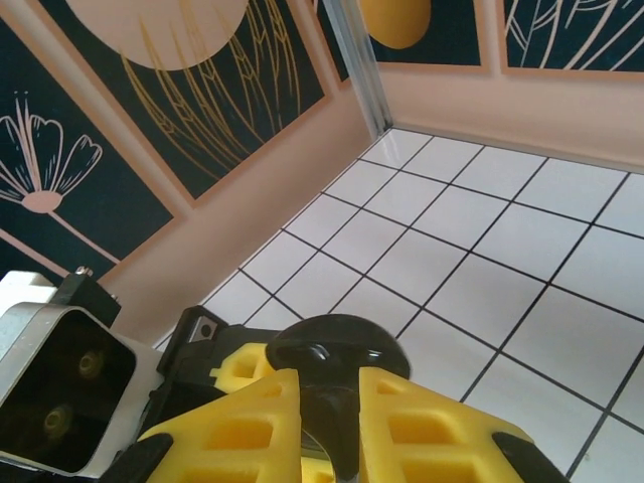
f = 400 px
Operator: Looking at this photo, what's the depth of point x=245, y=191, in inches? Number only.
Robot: 27.5
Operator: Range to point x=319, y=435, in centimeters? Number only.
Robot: 11.1
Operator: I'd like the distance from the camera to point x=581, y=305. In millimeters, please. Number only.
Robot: 409
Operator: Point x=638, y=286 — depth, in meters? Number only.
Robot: 0.400
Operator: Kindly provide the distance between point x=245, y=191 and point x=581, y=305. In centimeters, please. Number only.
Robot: 52.1
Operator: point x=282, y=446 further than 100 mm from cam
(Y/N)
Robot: N
